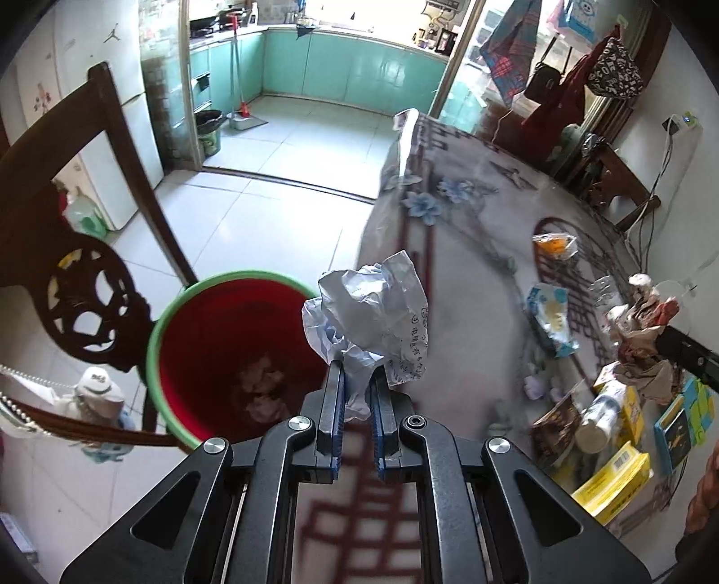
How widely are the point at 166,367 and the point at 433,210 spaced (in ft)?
1.343

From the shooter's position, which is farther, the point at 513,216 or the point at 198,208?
the point at 198,208

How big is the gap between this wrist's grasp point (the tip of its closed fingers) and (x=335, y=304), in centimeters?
4.3

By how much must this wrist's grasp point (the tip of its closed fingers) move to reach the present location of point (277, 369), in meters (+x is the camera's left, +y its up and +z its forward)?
(0.140, -0.100, 0.341)

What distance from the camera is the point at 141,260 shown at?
1021 mm

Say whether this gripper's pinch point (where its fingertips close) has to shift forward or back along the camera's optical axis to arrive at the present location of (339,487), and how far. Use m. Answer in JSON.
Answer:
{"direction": "forward", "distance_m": 0.046}

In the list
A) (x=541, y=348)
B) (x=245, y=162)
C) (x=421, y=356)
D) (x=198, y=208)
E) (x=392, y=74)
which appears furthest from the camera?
(x=392, y=74)

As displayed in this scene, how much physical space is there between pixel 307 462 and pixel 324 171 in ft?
5.493

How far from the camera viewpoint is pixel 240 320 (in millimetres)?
412

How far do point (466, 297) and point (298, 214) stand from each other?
3.844ft

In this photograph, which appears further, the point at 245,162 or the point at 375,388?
the point at 245,162

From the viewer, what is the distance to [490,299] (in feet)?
0.979

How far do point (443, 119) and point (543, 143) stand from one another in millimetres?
455

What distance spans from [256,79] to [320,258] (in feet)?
6.662

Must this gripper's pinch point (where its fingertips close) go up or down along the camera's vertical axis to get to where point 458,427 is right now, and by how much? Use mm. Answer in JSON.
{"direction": "down", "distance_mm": 85}

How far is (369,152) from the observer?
1.746 metres

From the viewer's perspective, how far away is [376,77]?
186.3 cm

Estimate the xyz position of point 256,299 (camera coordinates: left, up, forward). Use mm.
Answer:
(144, -7, 386)

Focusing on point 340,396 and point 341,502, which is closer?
point 340,396

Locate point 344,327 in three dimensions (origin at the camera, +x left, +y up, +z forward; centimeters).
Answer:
(0.4, -1.2, 10.2)

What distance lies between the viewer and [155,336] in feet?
0.870

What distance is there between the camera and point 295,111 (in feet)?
6.370

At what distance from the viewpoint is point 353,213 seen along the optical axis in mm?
1387

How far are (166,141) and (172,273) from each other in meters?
0.933

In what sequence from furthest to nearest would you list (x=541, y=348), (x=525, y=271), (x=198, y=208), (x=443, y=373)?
(x=198, y=208) → (x=525, y=271) → (x=541, y=348) → (x=443, y=373)

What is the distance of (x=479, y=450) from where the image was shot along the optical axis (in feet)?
0.220

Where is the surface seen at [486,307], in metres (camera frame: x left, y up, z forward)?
(-0.151, -0.014, 0.291)
